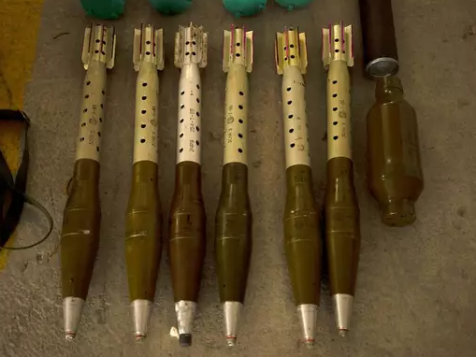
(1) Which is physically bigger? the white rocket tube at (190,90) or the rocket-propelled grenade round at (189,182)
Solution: The rocket-propelled grenade round.
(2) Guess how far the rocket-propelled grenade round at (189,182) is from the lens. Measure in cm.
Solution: 141 centimetres.
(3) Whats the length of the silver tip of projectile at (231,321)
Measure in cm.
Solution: 6 centimetres.
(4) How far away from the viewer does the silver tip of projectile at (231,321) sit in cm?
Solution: 134 centimetres.
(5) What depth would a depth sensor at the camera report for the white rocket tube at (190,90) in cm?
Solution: 149 centimetres.
